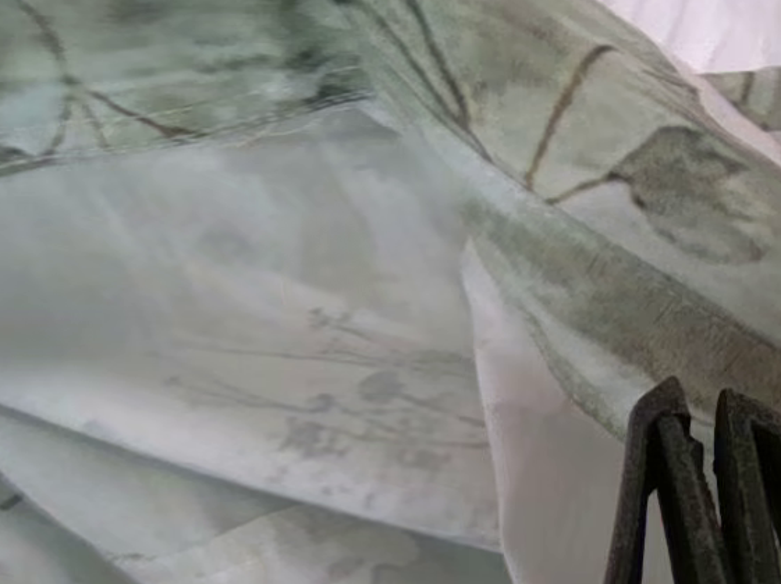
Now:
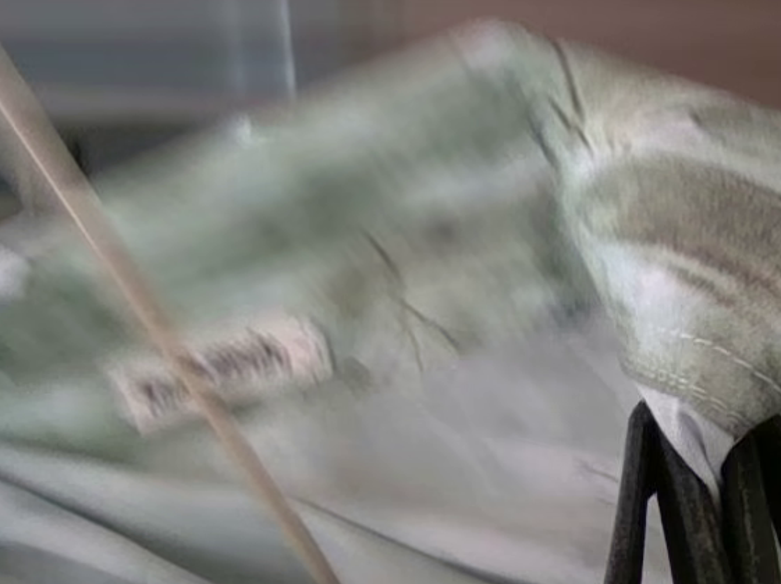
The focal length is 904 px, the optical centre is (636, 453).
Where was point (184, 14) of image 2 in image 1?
out of view
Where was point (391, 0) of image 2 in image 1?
out of view
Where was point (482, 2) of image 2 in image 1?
out of view
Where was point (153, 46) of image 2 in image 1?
out of view
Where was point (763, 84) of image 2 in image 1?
out of view
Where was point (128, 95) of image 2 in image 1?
out of view
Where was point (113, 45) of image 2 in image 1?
out of view
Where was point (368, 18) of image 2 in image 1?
out of view
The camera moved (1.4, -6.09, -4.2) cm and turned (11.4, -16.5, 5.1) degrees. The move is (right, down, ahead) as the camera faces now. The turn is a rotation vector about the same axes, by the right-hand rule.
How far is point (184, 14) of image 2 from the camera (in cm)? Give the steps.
In image 1: out of view, so can't triangulate
Depth by eye ≈ 135.7 cm
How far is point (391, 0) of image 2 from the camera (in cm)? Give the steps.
In image 1: out of view, so can't triangulate
Depth by eye ≈ 138.1 cm
